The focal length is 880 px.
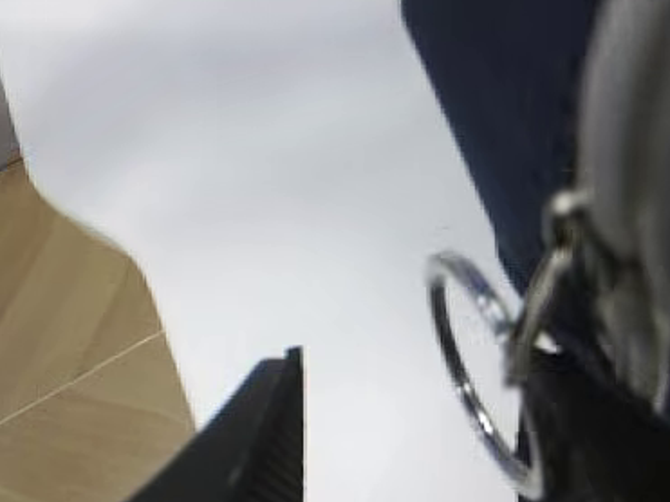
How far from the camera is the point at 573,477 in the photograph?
0.293 ft

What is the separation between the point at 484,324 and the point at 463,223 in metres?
0.031

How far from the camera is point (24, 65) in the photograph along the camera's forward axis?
0.325 meters

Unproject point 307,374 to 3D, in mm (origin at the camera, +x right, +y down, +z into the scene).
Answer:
(-7, 32, 231)

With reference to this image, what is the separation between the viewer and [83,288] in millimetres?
1253

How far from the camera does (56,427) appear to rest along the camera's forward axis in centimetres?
116.0

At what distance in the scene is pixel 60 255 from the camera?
1.295 meters

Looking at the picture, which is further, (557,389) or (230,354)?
(230,354)

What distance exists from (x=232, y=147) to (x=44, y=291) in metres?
1.066

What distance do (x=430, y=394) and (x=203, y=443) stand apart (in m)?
0.130

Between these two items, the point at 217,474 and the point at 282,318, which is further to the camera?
the point at 282,318

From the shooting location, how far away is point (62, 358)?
47.57 inches

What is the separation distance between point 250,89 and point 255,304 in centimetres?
7.7

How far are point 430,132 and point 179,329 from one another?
90mm

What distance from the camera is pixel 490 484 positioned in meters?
0.203

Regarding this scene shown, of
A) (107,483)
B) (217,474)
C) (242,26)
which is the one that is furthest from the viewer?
(107,483)

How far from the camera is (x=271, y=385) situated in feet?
0.347

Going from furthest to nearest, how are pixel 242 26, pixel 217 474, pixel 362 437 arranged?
pixel 242 26
pixel 362 437
pixel 217 474

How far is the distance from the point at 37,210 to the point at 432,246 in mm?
1207

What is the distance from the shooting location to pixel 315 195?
257mm

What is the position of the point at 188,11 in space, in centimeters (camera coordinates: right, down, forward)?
(-5.0, -8.3, 31.1)

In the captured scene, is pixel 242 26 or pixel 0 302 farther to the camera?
pixel 0 302

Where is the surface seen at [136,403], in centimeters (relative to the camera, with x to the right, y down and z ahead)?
(-24.4, 18.9, 113.7)
